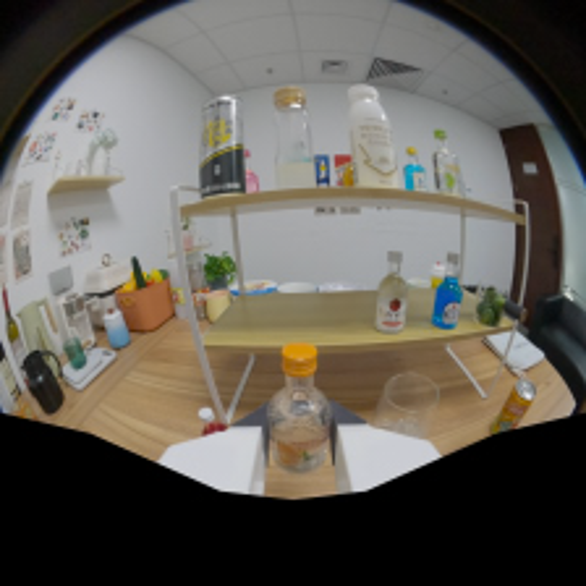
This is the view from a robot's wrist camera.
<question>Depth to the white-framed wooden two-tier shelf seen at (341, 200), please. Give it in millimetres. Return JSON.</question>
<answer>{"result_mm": 223}</answer>
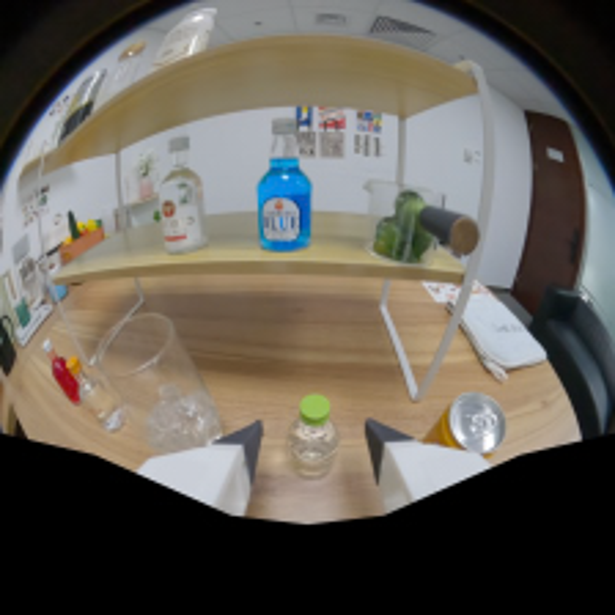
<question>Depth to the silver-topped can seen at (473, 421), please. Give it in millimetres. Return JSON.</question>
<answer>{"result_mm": 114}</answer>
